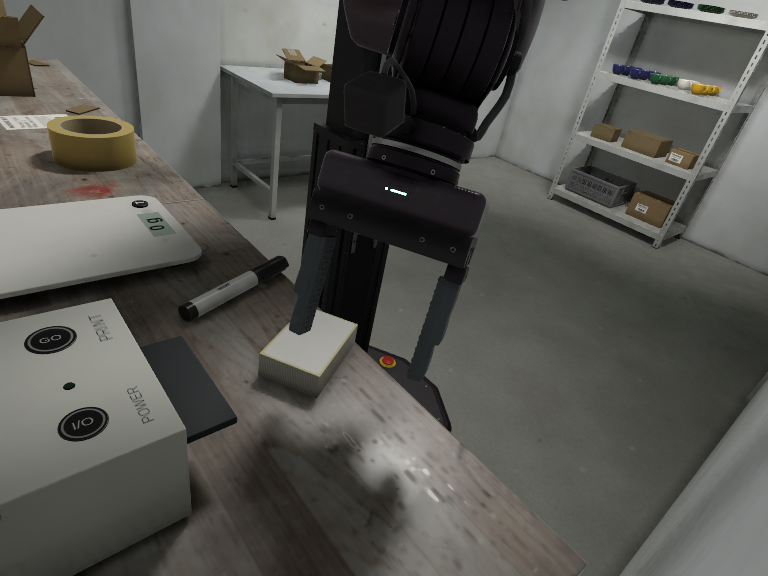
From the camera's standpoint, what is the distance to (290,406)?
0.371m

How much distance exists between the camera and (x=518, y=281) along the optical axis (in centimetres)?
249.8

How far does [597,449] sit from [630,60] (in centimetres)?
313.4

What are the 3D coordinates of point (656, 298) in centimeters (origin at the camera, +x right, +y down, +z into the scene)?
(149.7, 5.8, 261.2)

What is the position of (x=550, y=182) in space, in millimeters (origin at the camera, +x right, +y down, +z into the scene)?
(1462, -926, 4174)

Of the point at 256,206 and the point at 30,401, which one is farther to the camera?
the point at 256,206

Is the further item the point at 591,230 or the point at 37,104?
the point at 591,230

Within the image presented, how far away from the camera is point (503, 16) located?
0.277m

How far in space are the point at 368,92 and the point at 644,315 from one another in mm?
2585

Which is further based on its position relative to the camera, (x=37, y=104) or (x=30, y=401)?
(x=37, y=104)

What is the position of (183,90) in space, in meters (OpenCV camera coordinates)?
(-1.038, -1.022, 2.460)

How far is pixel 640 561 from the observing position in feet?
2.641

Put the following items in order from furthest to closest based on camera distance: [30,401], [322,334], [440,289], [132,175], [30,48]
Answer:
[30,48] > [132,175] > [322,334] > [440,289] > [30,401]

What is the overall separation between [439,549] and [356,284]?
800 mm

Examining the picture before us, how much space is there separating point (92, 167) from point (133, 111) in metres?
2.068

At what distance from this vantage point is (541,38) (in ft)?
13.037

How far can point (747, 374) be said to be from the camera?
2128 mm

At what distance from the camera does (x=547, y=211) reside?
3513 millimetres

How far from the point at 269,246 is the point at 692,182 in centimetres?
263.4

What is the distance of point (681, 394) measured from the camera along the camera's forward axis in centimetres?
191.9

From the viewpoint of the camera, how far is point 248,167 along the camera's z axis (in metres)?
2.972

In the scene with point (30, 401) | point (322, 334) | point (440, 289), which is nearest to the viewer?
point (30, 401)

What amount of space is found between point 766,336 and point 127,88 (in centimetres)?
347.1
